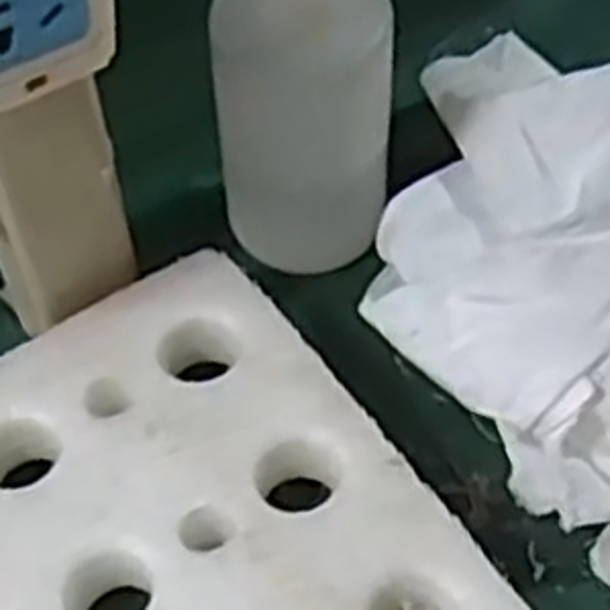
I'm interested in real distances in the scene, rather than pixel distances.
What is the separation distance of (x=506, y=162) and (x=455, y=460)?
0.113 meters

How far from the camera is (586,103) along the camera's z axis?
0.486 metres

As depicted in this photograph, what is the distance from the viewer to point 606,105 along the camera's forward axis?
0.484 metres

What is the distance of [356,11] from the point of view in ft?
1.411

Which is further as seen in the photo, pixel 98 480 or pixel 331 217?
pixel 331 217

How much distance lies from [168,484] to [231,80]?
5.45 inches

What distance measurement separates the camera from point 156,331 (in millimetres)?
447

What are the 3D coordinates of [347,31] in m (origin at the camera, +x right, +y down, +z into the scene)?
(0.014, -0.088, 0.430)

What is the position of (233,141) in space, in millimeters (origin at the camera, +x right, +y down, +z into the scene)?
(-25, -57, 466)

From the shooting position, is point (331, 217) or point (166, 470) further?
point (331, 217)

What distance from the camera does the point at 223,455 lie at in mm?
415

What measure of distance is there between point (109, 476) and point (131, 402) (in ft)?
0.093

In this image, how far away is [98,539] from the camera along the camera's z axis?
0.399m

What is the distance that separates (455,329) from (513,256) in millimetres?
31

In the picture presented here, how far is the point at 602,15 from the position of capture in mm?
579

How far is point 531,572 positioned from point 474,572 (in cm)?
4.8

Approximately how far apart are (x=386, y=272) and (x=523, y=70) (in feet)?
0.359

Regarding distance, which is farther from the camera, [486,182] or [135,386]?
[486,182]

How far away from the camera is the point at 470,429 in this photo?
451 millimetres

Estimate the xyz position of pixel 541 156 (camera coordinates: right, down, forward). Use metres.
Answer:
(0.087, -0.054, 0.482)

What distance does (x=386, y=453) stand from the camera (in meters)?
0.409
